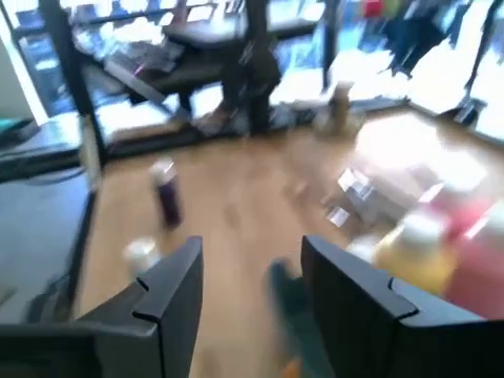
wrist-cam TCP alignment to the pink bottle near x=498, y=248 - 0.171 metres right, then 0.061 metres down
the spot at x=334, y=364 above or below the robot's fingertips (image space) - below
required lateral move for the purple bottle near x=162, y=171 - left
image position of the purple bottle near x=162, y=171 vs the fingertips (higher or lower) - higher
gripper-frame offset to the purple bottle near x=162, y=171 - 0.101 metres left, then 0.089 metres down, then 0.358 metres forward
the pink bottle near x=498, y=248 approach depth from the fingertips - 0.102 metres
